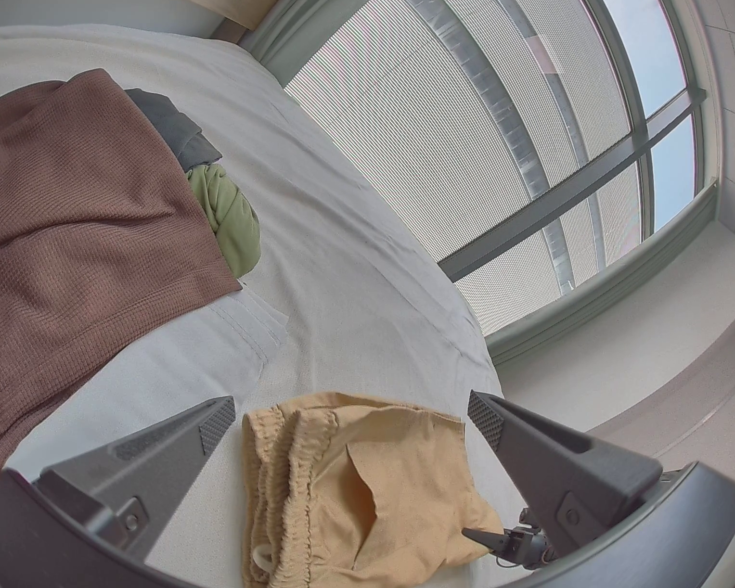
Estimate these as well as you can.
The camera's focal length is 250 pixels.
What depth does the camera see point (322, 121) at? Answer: 959 millimeters
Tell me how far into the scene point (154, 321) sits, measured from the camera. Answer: 127 millimeters
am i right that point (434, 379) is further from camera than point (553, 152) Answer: no
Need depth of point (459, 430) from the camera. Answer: 444 millimeters
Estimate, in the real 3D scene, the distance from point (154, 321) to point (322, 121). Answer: 1151 millimeters
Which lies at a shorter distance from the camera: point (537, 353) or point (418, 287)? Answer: point (418, 287)
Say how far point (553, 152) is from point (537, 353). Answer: 1524 millimeters
